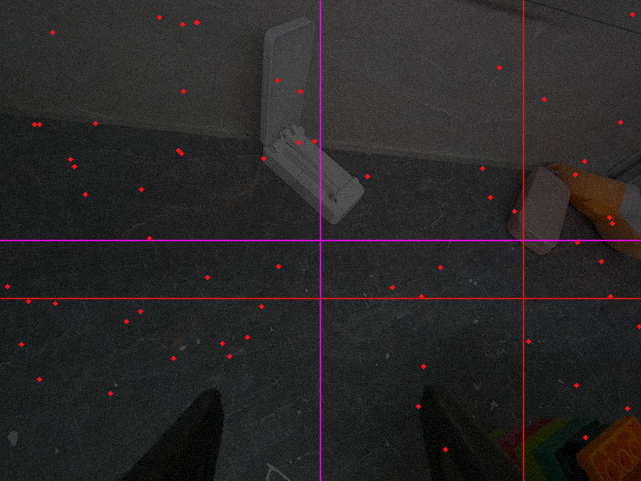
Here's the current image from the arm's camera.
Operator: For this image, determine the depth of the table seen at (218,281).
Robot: 33.8 centimeters from the camera.
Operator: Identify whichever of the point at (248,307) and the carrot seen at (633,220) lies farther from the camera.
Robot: The carrot seen at (633,220) is further away.
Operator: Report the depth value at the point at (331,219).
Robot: About 40.4 centimeters from the camera.
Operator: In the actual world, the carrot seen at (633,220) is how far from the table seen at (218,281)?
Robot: Estimated: 62.1 centimeters.
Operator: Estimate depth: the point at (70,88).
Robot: Roughly 37.9 centimeters from the viewpoint.
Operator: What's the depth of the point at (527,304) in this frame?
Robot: About 43.0 centimeters.
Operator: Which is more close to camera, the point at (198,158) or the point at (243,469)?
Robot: The point at (243,469) is the nearer one.
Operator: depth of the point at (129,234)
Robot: 33.9 centimeters.
